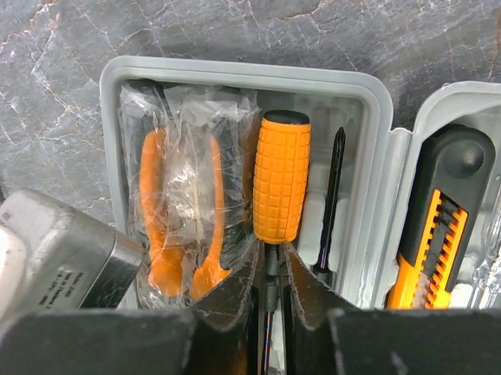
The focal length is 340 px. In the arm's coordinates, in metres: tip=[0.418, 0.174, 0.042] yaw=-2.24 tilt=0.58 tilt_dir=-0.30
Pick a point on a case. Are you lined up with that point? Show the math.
Case: pixel (351, 100)
Where the gripper would land: (272, 245)
Error right in the image ≈ 0.031 m
Error up in the image ≈ 0.063 m
Image right, in the arm's axes = (cos(yaw), sin(yaw)) = (cos(-2.24), sin(-2.24)) = (-0.620, -0.784)
Image up, in the arm's axes = (-sin(yaw), cos(yaw)) = (0.784, -0.620)
Move = error right · image right + error up · image up = 0.031 · (-0.620, -0.784) + 0.063 · (0.784, -0.620) = (0.030, -0.063) m
New position = tip + move = (0.418, 0.174) + (0.030, -0.063) = (0.448, 0.111) m
Length of the move = √(0.030² + (-0.063)²) = 0.070 m
Lined up (within 0.02 m)? 0.070 ≥ 0.02, so no
